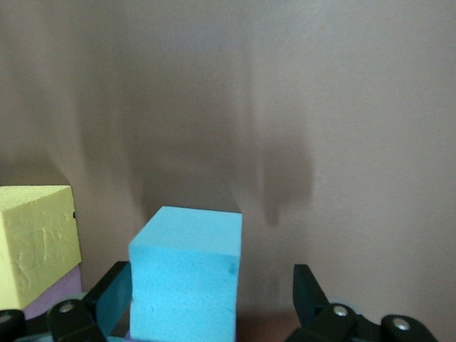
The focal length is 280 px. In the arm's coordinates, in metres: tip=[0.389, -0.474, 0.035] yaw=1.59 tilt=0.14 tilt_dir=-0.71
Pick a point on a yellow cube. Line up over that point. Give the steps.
Yellow cube: at (38, 243)
Where the gripper would land: (212, 278)
Offset right in the image ≈ -0.113 m
Offset up in the image ≈ 0.018 m
Image right, in the arm's axes = (cos(yaw), sin(yaw)) = (cos(1.59), sin(1.59)) = (-0.019, 1.000)
Image up, in the arm's axes = (-sin(yaw), cos(yaw)) = (-1.000, -0.019)
Move = offset right × image right + offset up × image up = -0.113 × (-0.019, 1.000) + 0.018 × (-1.000, -0.019) = (-0.016, -0.113) m
Goal = tip + move = (0.389, -0.474) + (-0.016, -0.113) = (0.373, -0.587) m
Length of the move = √((-0.016)² + (-0.113)²) = 0.114 m
Lined up already (within 0.02 m)? 0.114 ≥ 0.02, so no
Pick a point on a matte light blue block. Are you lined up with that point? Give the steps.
Matte light blue block: at (187, 278)
Where the gripper would land: (212, 278)
Offset right in the image ≈ -0.010 m
Offset up in the image ≈ 0.012 m
Image right, in the arm's axes = (cos(yaw), sin(yaw)) = (cos(1.59), sin(1.59)) = (-0.019, 1.000)
Image up, in the arm's axes = (-sin(yaw), cos(yaw)) = (-1.000, -0.019)
Move = offset right × image right + offset up × image up = -0.010 × (-0.019, 1.000) + 0.012 × (-1.000, -0.019) = (-0.012, -0.010) m
Goal = tip + move = (0.389, -0.474) + (-0.012, -0.010) = (0.377, -0.484) m
Length of the move = √((-0.012)² + (-0.010)²) = 0.016 m
Lined up (within 0.02 m)? 0.016 < 0.02, so yes
